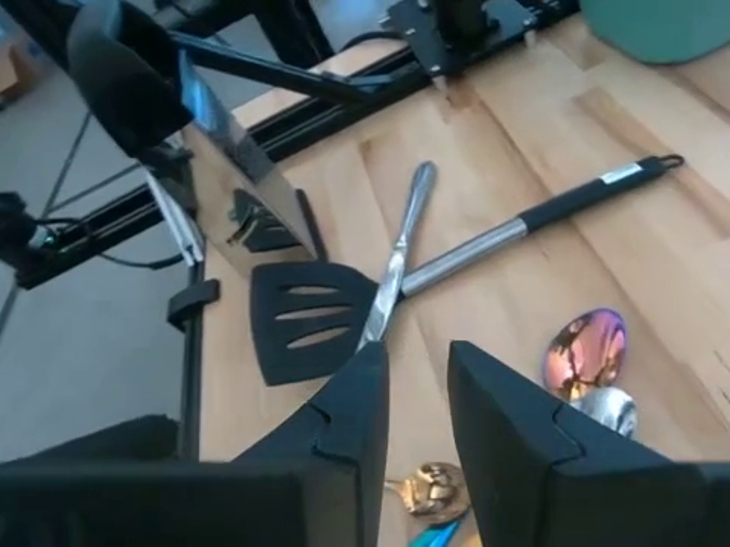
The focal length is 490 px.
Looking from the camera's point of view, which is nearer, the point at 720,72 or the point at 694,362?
the point at 694,362

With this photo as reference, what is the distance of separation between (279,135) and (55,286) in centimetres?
219.0

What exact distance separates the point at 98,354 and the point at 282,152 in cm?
165.4

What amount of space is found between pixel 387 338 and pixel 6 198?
519mm

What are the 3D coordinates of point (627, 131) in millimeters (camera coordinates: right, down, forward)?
(218, -118, 401)

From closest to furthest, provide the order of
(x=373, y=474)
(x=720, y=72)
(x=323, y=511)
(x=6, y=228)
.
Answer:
(x=323, y=511)
(x=373, y=474)
(x=720, y=72)
(x=6, y=228)

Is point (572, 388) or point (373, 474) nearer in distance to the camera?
point (373, 474)

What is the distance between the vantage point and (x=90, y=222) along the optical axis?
65.4 cm

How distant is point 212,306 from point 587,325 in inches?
13.51

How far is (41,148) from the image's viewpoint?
3594 mm

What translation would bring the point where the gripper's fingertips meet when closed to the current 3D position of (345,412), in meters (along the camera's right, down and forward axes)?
(-0.016, 0.001, -0.038)

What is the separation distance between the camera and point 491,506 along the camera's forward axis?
8.2 centimetres

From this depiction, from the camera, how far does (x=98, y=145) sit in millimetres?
3187

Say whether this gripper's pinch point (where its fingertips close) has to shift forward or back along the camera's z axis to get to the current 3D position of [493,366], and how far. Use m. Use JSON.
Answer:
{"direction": "back", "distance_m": 0.019}

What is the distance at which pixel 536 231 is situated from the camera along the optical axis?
378 mm

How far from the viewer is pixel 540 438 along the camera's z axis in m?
0.065

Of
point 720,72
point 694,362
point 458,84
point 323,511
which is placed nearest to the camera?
point 323,511

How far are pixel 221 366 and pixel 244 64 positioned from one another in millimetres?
304

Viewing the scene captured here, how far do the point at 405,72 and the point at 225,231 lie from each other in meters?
0.293

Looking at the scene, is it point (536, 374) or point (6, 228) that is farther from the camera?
point (6, 228)

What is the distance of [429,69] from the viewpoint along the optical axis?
535mm

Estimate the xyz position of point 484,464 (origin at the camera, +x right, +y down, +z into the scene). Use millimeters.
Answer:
(21, 33, 86)

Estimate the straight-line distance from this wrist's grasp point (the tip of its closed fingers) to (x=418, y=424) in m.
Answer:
0.232

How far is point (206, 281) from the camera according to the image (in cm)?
50.0

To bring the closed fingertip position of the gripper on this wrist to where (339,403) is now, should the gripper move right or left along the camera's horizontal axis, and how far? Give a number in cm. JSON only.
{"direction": "left", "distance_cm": 1.7}

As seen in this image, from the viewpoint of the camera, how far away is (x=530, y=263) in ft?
1.195

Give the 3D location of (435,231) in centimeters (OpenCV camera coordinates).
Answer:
(6.1, -3.6, 42.3)
